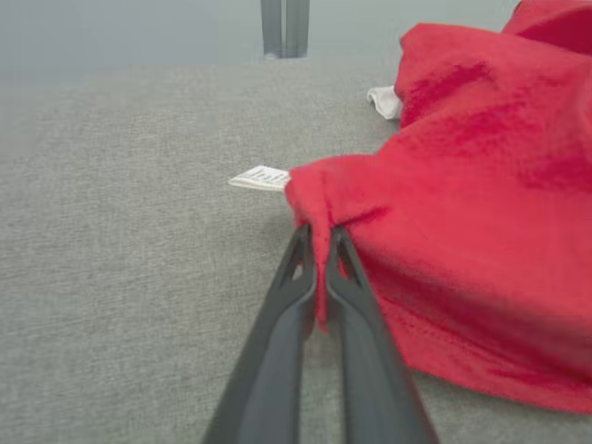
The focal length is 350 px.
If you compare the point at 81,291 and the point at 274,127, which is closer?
the point at 81,291

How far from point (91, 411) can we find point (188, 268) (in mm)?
61

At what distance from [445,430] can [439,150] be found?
0.12m

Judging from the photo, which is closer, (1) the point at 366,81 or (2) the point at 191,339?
(2) the point at 191,339

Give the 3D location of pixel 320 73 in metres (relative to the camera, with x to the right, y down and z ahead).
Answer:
(0.020, -0.122, 0.285)

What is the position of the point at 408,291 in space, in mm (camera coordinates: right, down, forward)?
(40, 24, 121)

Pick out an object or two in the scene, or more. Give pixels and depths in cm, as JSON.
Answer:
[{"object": "red garment", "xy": [531, 209], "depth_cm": 14.2}]

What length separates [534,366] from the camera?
0.384 feet

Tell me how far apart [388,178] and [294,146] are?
85 mm

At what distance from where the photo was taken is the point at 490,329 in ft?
0.38

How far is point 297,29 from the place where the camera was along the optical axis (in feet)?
1.88

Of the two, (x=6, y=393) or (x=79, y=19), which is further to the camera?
(x=79, y=19)

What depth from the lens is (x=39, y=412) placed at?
119 millimetres

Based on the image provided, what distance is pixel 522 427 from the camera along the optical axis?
0.12m

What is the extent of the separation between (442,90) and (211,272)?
0.16 meters

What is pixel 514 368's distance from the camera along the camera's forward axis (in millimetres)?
118

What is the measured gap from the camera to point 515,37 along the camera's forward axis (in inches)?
7.09

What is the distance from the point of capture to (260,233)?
168mm
